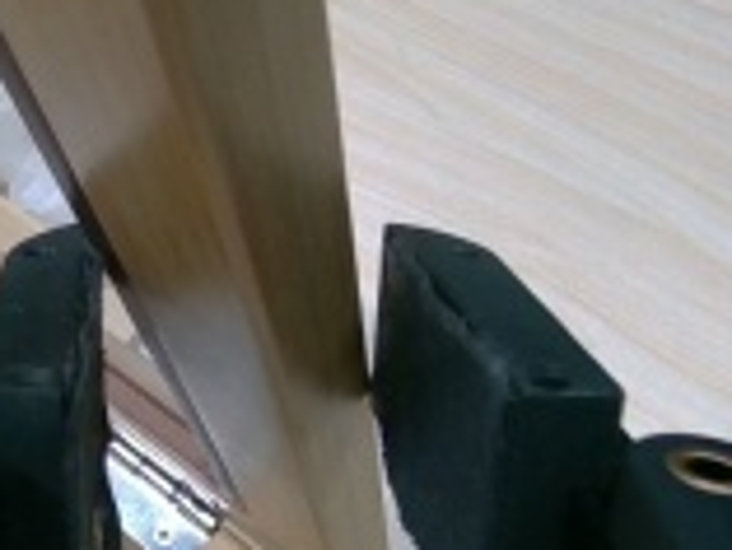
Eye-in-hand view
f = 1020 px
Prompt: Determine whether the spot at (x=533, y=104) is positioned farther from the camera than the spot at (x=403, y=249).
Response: Yes.

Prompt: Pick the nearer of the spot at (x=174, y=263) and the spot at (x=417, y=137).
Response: The spot at (x=174, y=263).

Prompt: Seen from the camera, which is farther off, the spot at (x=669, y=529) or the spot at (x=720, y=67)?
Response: The spot at (x=720, y=67).

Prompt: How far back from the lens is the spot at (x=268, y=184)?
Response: ~2.9 inches.

